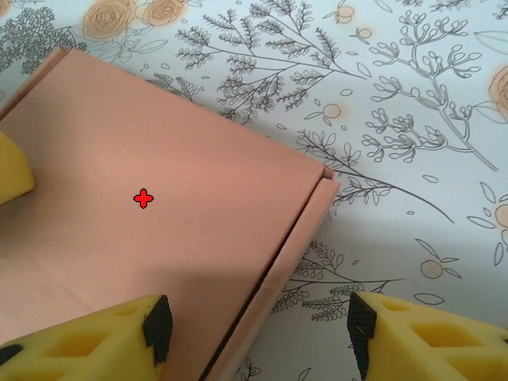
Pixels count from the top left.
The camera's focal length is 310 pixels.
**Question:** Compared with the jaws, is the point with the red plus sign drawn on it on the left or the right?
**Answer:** Left.

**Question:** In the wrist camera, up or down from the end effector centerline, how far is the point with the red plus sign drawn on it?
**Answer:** Up by 2.0 cm.

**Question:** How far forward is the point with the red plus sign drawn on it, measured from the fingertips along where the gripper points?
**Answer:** 3.4 cm.

